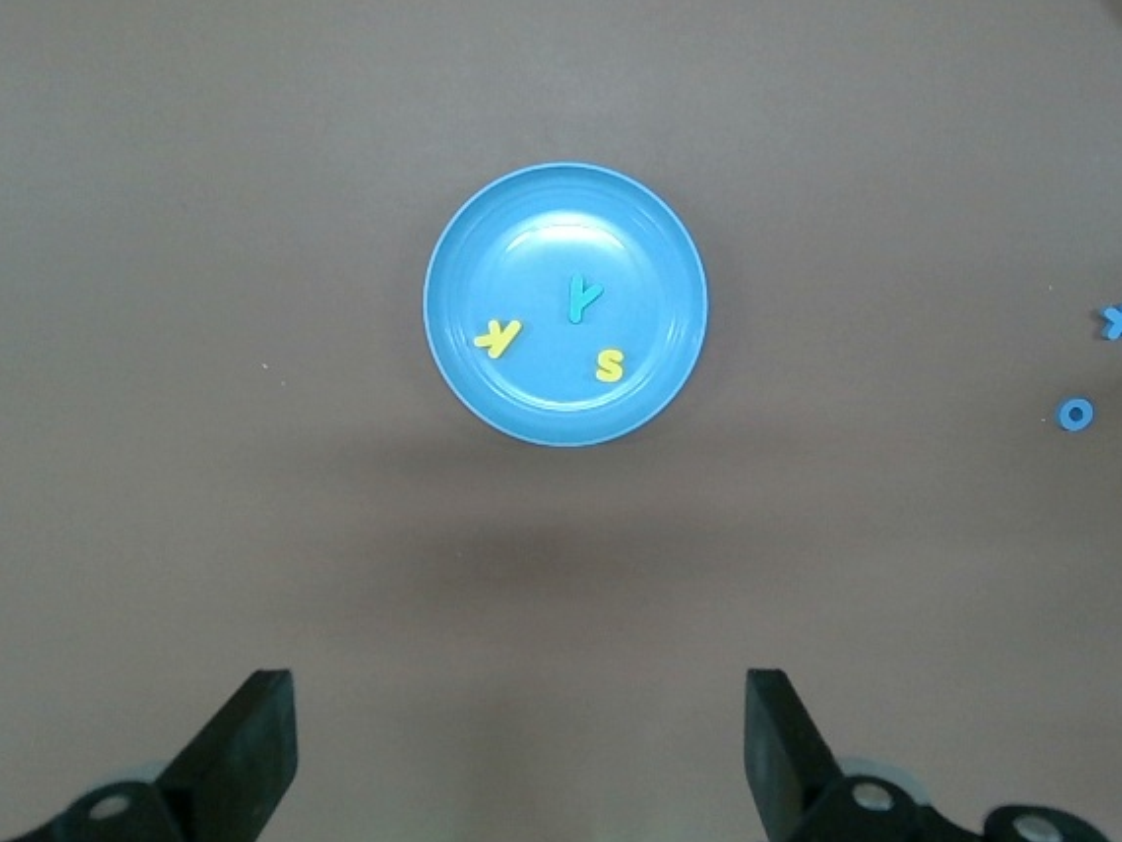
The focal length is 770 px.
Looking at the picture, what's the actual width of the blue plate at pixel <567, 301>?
Around 197 mm
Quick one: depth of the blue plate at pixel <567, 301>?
Around 551 mm
